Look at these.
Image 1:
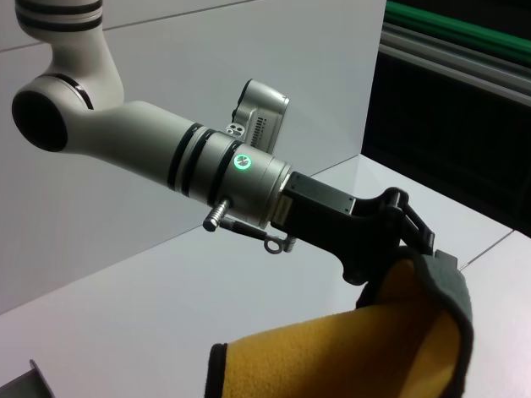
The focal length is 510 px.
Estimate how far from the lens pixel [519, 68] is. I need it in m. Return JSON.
{"value_m": 2.08}
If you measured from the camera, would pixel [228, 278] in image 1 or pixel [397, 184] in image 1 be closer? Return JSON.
{"value": "pixel [228, 278] in image 1"}
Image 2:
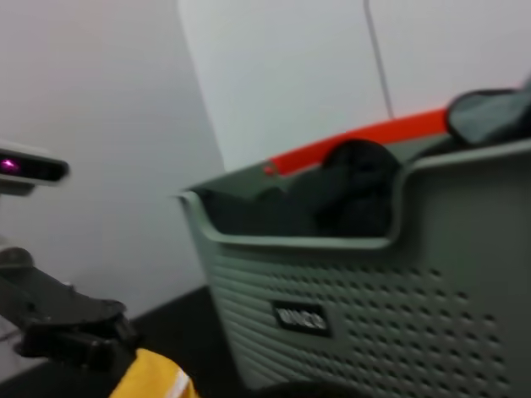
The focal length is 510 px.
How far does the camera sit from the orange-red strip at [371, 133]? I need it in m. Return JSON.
{"value_m": 0.55}
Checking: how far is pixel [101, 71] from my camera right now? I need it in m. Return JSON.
{"value_m": 0.74}
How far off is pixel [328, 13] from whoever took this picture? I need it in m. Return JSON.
{"value_m": 0.58}
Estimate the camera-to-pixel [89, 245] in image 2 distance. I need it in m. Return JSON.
{"value_m": 0.72}
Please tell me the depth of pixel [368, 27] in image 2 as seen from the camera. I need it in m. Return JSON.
{"value_m": 0.55}
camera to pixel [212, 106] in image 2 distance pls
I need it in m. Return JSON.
{"value_m": 0.82}
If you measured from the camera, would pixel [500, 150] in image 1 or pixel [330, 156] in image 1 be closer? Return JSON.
{"value": "pixel [330, 156] in image 1"}
